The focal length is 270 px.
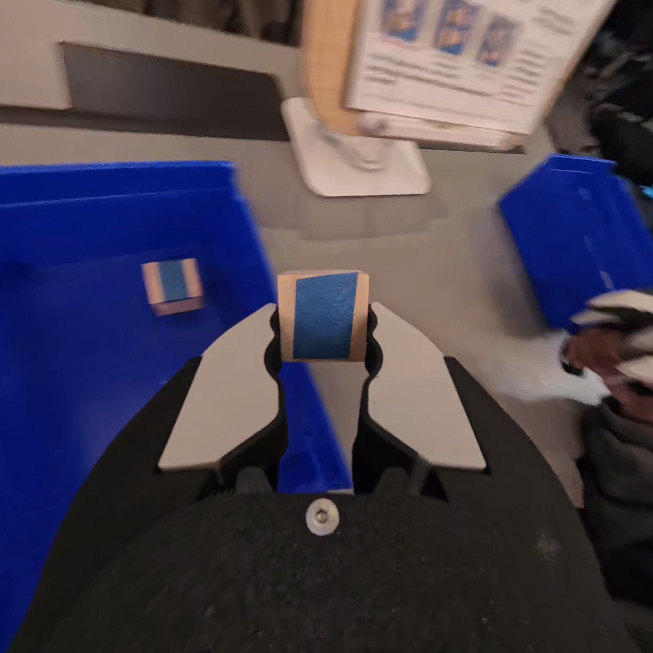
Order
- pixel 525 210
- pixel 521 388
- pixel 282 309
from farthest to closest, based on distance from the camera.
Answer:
pixel 525 210 → pixel 521 388 → pixel 282 309

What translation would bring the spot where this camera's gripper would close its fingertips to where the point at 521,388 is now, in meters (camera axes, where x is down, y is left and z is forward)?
(0.107, -0.309, 0.288)

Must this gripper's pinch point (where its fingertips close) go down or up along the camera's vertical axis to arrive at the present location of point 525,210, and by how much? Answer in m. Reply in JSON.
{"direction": "up", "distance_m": 0.196}

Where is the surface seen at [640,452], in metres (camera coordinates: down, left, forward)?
(0.183, -0.454, 0.396)

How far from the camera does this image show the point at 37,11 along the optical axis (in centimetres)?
30.7

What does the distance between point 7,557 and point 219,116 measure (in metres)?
0.458

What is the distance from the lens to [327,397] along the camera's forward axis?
31.6cm

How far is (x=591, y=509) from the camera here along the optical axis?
1.426ft

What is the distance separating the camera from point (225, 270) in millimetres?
307

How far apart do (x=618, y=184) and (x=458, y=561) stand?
0.775 meters

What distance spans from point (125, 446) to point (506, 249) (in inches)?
23.94

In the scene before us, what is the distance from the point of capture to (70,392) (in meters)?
0.234

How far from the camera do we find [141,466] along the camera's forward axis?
6.1cm

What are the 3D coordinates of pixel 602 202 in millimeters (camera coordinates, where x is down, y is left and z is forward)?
(-244, -543, 539)

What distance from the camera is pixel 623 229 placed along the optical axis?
1.703 feet

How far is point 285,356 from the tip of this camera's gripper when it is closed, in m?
0.037

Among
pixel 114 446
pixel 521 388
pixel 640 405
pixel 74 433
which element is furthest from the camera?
pixel 521 388

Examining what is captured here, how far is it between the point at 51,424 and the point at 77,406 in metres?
0.020

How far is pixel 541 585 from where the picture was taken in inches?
1.65

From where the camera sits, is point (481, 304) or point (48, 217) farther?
point (481, 304)

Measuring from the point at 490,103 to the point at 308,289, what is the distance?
364 mm

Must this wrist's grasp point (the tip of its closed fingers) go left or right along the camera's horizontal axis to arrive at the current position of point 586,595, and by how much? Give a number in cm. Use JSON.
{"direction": "right", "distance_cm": 4.3}

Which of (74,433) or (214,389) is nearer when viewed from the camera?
(214,389)

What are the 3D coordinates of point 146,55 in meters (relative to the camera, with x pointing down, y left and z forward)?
(-0.338, 0.225, 0.342)

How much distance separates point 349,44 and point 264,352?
273 mm

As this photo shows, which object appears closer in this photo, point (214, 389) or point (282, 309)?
point (214, 389)

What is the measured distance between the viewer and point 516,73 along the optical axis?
299mm
